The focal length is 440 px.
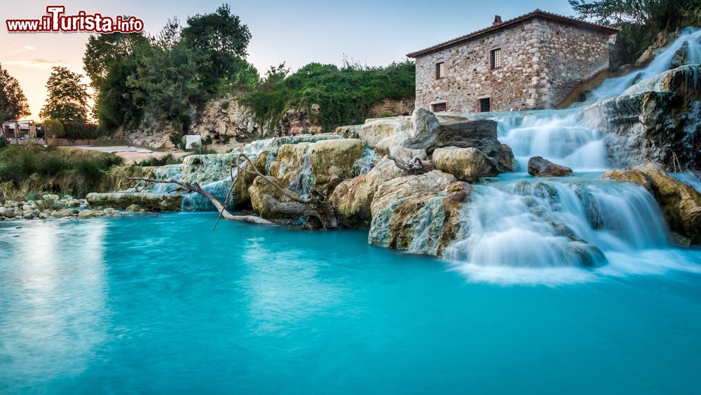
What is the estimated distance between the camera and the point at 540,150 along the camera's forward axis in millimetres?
11078

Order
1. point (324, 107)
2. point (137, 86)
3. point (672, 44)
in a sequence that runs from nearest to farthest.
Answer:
point (672, 44) → point (324, 107) → point (137, 86)

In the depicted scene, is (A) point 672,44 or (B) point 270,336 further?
(A) point 672,44

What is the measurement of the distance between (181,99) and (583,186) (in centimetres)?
2405

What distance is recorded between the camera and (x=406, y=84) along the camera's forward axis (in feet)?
78.5

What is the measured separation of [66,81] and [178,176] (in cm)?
3174

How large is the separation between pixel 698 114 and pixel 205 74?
2628cm

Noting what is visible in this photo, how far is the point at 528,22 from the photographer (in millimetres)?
17016

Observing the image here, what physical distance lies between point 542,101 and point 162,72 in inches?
824

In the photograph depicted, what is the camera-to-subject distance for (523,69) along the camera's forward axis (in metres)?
17.5

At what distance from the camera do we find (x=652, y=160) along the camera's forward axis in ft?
28.8

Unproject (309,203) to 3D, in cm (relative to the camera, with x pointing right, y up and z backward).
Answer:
(-80, -11, -855)

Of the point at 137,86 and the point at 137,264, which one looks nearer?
the point at 137,264

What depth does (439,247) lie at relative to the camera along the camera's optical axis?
6105 millimetres

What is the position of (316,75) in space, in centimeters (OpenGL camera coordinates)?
(-199, 714, -2558)

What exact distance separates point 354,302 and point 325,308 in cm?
34

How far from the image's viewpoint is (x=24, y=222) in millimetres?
10531

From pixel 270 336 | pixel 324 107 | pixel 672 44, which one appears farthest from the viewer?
pixel 324 107

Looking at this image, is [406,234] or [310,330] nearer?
[310,330]

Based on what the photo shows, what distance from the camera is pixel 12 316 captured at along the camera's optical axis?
4176mm

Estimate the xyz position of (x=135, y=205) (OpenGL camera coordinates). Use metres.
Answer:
(-6.03, -0.22, -12.27)

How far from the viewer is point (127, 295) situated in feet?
15.8

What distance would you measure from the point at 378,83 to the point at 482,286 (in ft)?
67.4
